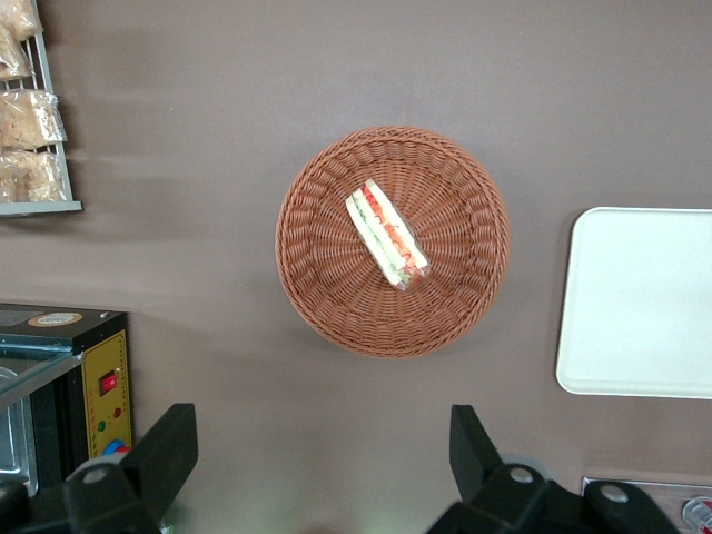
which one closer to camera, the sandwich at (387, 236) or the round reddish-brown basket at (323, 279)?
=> sandwich
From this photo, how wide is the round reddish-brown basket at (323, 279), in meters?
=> 0.291
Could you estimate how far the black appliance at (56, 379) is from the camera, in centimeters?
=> 51.6
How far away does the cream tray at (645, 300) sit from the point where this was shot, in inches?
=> 23.3
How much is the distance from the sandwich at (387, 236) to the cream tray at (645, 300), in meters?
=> 0.383
